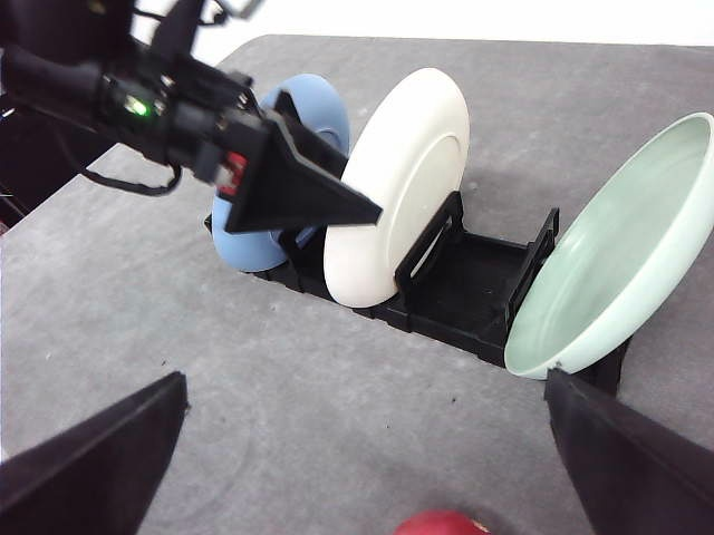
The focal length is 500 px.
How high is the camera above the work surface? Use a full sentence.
The lens's height over the work surface is 372 millimetres.
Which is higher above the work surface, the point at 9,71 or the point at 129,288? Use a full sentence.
The one that's higher is the point at 9,71.
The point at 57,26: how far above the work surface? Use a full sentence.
Measured up from the work surface, the point at 57,26 is at 317 millimetres.
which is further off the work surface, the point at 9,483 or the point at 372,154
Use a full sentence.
Of the point at 9,483 and the point at 372,154, the point at 9,483 is higher.
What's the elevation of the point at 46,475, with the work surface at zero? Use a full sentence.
Measured up from the work surface, the point at 46,475 is at 315 millimetres.
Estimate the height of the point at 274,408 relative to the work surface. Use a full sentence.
Measured up from the work surface, the point at 274,408 is at 0 millimetres.
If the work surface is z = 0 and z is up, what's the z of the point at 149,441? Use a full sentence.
Relative to the work surface, the height of the point at 149,441 is 295 millimetres.
